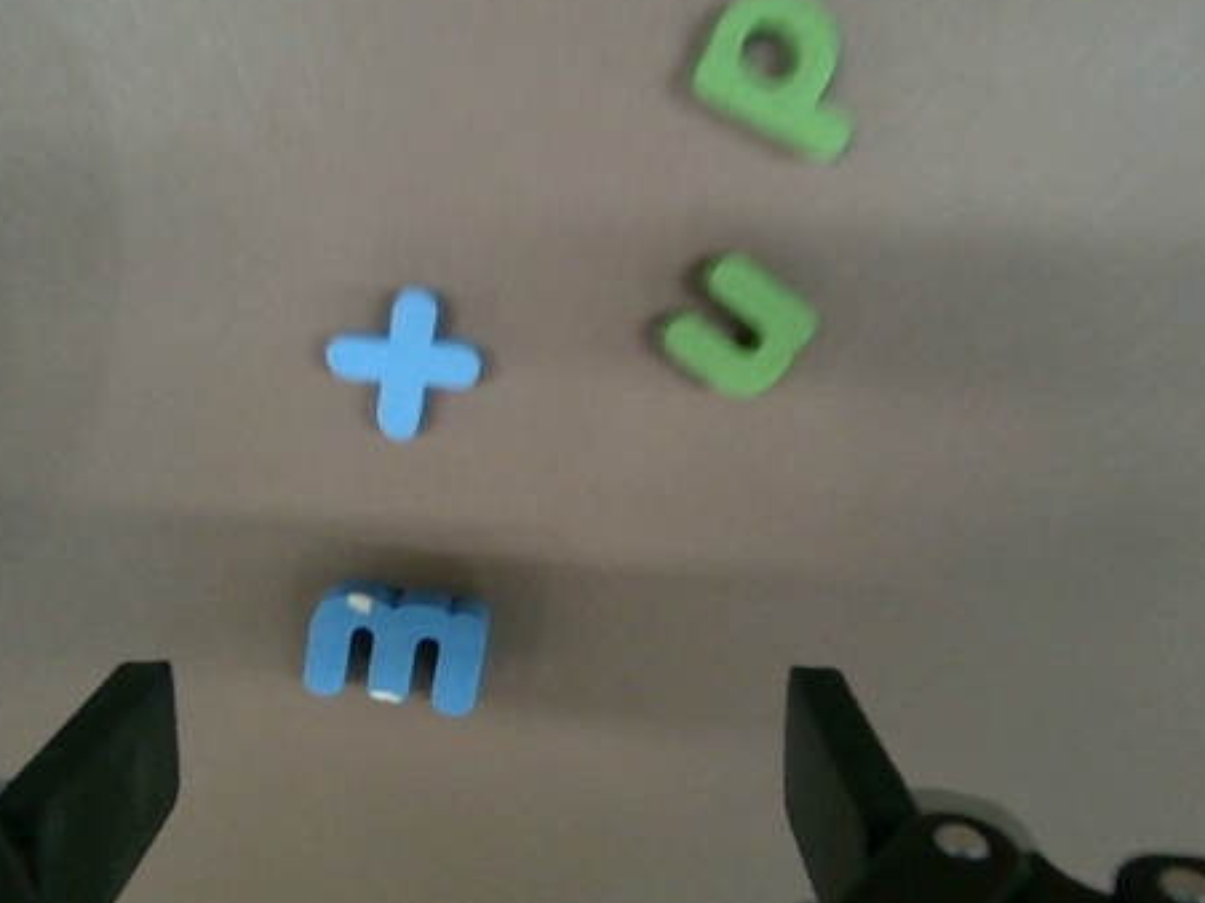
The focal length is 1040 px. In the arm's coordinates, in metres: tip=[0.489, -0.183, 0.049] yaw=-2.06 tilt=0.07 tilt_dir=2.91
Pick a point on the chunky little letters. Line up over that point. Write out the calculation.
Chunky little letters: pixel (765, 76)
Going straight down, the gripper lands at: (492, 585)
Offset right in the image ≈ 0.057 m
Offset up in the image ≈ 0.104 m
Image right, in the arm's axes = (cos(yaw), sin(yaw)) = (cos(-2.06), sin(-2.06)) = (-0.470, -0.883)
Image up, in the arm's axes = (-sin(yaw), cos(yaw)) = (0.883, -0.470)
Move = offset right * image right + offset up * image up = 0.057 * (-0.470, -0.883) + 0.104 * (0.883, -0.470) = (0.065, -0.099) m
Target = tip + move = (0.489, -0.183) + (0.065, -0.099) = (0.554, -0.282) m
Length of the move = sqrt(0.065^2 + (-0.099)^2) = 0.118 m
Lined up already (within 0.02 m)? 0.118 >= 0.02, so no
